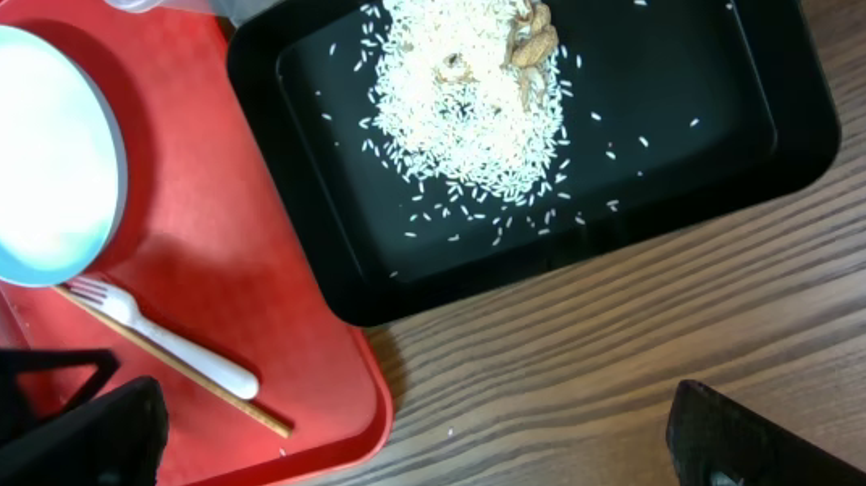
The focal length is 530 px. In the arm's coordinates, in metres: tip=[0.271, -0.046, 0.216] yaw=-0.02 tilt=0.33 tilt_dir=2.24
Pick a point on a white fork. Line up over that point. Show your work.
White fork: pixel (100, 294)
Where the gripper would land: (499, 207)
Error right in the image ≈ -0.291 m
Error up in the image ≈ -0.080 m
Image right, in the arm's axes = (cos(yaw), sin(yaw)) = (cos(-0.02), sin(-0.02)) = (1.000, -0.020)
Image up, in the arm's axes = (-sin(yaw), cos(yaw)) = (0.020, 1.000)
Move = error right · image right + error up · image up = -0.291 · (1.000, -0.020) + (-0.080) · (0.020, 1.000) = (-0.293, -0.074) m
Target = tip + move = (0.271, -0.046) + (-0.293, -0.074) = (-0.022, -0.120) m
Distance to move = √((-0.293)² + (-0.074)²) = 0.302 m
Lined up before the move (within 0.02 m)? 0.302 ≥ 0.02, so no
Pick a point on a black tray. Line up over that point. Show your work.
Black tray: pixel (703, 57)
Where the gripper would land: (499, 207)
Error right in the image ≈ 0.102 m
Error up in the image ≈ 0.084 m
Image right, in the arm's axes = (cos(yaw), sin(yaw)) = (cos(-0.02), sin(-0.02)) = (1.000, -0.020)
Image up, in the arm's axes = (-sin(yaw), cos(yaw)) = (0.020, 1.000)
Move = error right · image right + error up · image up = 0.102 · (1.000, -0.020) + 0.084 · (0.020, 1.000) = (0.104, 0.082) m
Target = tip + move = (0.271, -0.046) + (0.104, 0.082) = (0.375, 0.036) m
Distance to move = √(0.104² + 0.082²) = 0.132 m
Lined up before the move (within 0.02 m)? 0.132 ≥ 0.02, so no
